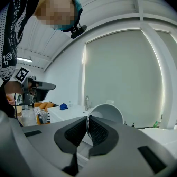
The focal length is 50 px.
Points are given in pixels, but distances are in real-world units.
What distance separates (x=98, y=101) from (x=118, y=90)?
1.395ft

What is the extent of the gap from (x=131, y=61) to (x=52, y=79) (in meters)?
2.74

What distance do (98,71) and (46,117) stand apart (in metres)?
1.58

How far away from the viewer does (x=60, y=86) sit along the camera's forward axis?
153.2 cm

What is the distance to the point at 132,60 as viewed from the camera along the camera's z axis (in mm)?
704

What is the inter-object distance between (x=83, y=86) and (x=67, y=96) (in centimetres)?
48.8

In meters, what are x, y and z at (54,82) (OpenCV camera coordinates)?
(-1.398, -0.253, 1.873)

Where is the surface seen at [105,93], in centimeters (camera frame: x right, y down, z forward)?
(31.3, 8.7, 93.5)

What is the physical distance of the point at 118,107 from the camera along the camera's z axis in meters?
0.79

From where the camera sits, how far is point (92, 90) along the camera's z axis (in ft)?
3.57

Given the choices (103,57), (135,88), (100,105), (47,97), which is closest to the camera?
(100,105)

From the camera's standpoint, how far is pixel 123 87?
2.538 ft

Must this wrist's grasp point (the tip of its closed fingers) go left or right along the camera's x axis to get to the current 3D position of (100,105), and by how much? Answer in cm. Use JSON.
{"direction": "right", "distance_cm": 3.5}

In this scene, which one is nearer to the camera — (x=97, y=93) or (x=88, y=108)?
(x=88, y=108)

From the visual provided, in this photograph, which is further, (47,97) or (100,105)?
(47,97)

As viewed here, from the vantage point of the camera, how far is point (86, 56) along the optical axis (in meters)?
1.29

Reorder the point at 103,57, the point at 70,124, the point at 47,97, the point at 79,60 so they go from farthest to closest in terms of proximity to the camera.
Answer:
1. the point at 47,97
2. the point at 79,60
3. the point at 103,57
4. the point at 70,124

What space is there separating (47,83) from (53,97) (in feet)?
6.57

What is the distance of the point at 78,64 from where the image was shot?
3.840 ft

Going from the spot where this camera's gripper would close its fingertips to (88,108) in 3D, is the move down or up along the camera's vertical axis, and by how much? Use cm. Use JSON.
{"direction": "down", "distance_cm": 28.2}

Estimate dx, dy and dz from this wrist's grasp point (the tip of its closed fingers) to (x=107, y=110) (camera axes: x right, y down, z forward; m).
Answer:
(0.053, -0.002, 0.013)

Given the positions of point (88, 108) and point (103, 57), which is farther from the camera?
point (103, 57)

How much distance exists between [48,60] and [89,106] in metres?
3.24

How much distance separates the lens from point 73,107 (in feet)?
3.25

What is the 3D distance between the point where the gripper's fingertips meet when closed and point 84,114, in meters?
0.70

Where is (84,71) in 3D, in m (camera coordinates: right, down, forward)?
(-0.107, -0.433, 1.244)

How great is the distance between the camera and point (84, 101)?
1.16 metres
